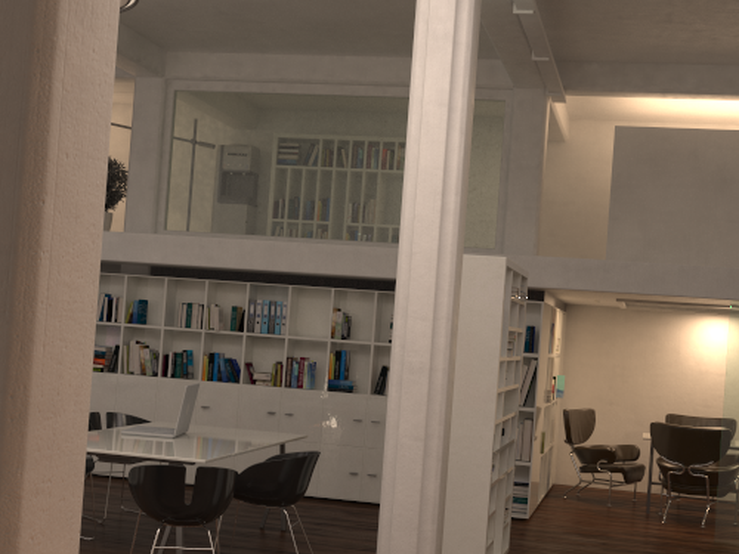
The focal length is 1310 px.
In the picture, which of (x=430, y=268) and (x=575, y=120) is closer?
(x=430, y=268)

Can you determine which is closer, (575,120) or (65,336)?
(65,336)

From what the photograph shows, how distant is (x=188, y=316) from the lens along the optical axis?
51.8 feet

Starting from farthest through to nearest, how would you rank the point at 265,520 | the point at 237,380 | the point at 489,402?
the point at 237,380, the point at 265,520, the point at 489,402

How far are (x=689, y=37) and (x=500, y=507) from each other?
5.43 metres

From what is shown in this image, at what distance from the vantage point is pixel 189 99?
16541 mm

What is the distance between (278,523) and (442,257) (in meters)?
5.08

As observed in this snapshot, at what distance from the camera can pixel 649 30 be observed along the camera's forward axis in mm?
13663

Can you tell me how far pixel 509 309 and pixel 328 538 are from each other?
3.01 meters

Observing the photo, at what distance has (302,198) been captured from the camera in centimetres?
1617

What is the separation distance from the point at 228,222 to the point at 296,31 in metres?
2.73

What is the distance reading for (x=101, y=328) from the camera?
16318mm

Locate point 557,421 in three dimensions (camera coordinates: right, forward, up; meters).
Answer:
(2.69, 18.71, -2.07)

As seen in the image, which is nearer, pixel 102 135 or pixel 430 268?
pixel 102 135

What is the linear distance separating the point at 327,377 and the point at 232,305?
1584mm

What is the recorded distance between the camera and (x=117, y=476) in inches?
634

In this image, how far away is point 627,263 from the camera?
46.8 feet

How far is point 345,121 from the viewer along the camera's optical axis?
1610 centimetres

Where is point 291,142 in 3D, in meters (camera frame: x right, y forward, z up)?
(-0.96, 16.23, 1.66)

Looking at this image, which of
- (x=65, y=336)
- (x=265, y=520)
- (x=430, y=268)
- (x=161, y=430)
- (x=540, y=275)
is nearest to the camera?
(x=65, y=336)

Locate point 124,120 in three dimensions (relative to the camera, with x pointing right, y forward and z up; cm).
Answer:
(-388, 2078, 248)

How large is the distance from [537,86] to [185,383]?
544 cm

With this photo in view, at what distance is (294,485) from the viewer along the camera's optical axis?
10.4 metres
